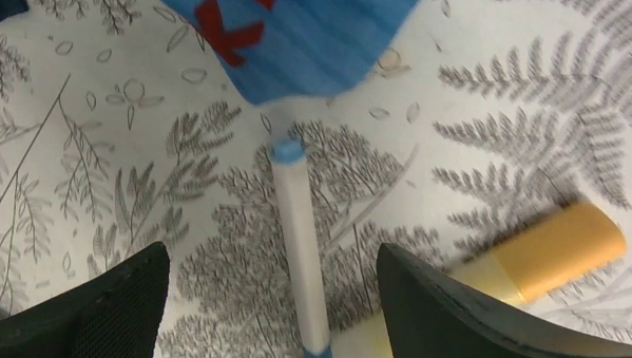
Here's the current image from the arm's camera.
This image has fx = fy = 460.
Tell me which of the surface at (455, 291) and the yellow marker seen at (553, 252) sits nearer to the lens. The surface at (455, 291)
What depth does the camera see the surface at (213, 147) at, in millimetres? Approximately 176 mm
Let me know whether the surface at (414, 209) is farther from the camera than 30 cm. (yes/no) No
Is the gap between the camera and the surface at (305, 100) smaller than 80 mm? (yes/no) No
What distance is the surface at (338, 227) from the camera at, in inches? Approximately 7.4 in
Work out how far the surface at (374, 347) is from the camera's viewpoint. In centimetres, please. Approximately 19.0 cm
